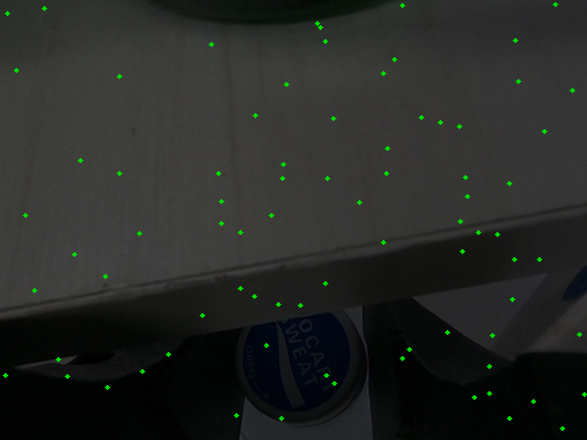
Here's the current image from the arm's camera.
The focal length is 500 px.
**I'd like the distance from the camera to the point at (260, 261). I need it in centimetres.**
Depth: 6.6cm.

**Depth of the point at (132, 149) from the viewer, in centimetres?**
I'd estimate 7.3cm.

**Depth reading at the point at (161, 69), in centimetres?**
7.9cm or so.

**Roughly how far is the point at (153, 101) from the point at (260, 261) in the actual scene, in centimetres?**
Close to 3.1cm.

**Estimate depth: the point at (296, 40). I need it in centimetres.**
Maybe 7.8cm.

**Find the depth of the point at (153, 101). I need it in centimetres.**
I'd say 7.6cm.

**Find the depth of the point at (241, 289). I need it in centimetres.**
Its depth is about 6.9cm.

